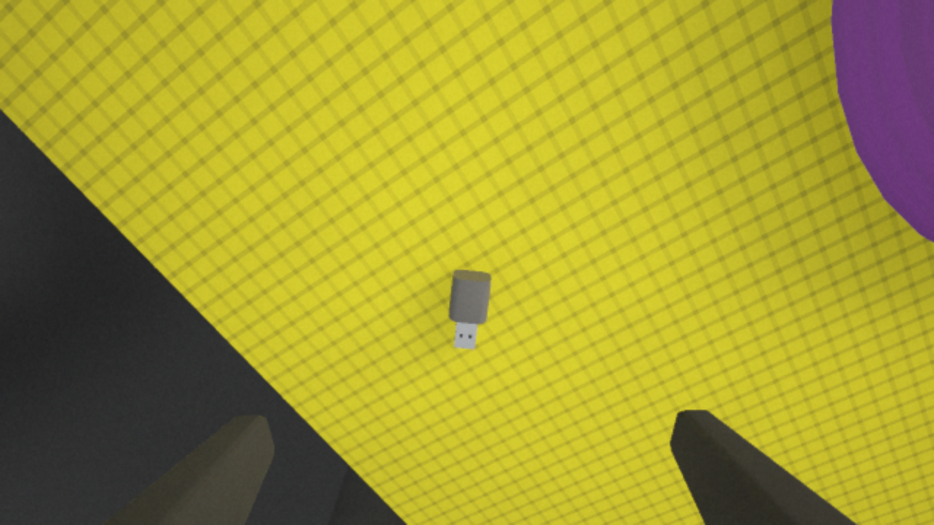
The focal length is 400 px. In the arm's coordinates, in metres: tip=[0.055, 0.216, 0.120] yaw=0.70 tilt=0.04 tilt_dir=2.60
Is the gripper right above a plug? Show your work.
Plug: at (469, 305)
Spot straight below the gripper: (471, 311)
Error right in the picture ≈ 0.000 m
Error up in the picture ≈ 0.003 m
Picture right, in the arm's axes = (cos(yaw), sin(yaw)) = (cos(0.70), sin(0.70)) = (0.765, 0.644)
Picture up, in the arm's axes = (-sin(yaw), cos(yaw)) = (-0.644, 0.765)
Move = error right * picture right + error up * picture up = 0.000 * (0.765, 0.644) + 0.003 * (-0.644, 0.765) = (-0.002, 0.002) m
Goal = tip + move = (0.055, 0.216) + (-0.002, 0.002) = (0.053, 0.218) m
Length of the move = sqrt((-0.002)^2 + 0.002^2) = 0.003 m
Lined up (within 0.02 m)? 0.003 < 0.02, so yes
